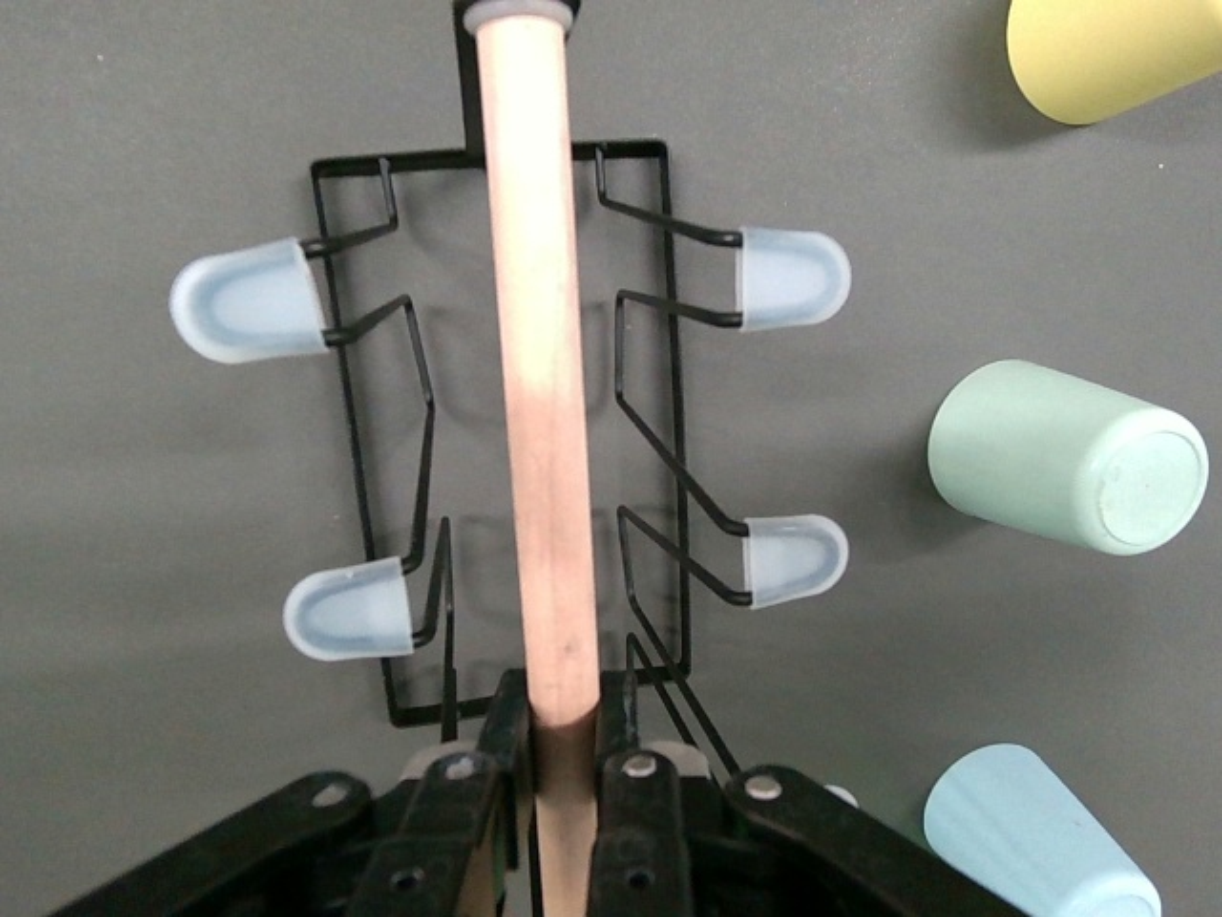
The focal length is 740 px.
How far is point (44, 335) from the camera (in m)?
0.267
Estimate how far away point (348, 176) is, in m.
0.273
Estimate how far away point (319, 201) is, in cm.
27.2
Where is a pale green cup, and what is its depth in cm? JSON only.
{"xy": [1045, 453], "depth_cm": 28.2}
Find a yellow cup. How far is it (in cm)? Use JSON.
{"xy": [1089, 58], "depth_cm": 28.0}
